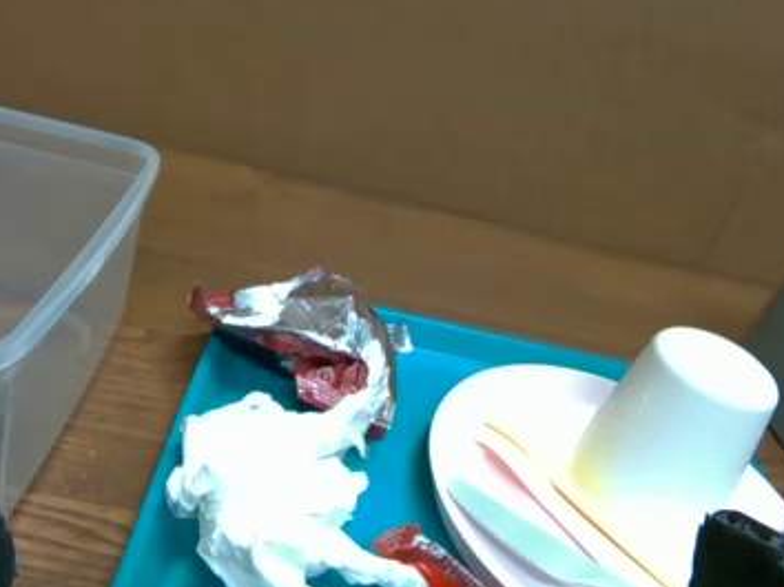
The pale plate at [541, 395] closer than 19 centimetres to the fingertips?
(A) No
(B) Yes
A
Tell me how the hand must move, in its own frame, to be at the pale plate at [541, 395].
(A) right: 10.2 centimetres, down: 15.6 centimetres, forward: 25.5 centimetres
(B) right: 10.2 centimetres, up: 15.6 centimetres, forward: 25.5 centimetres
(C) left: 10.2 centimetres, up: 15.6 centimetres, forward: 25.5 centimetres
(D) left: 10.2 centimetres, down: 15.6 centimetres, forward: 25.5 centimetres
A
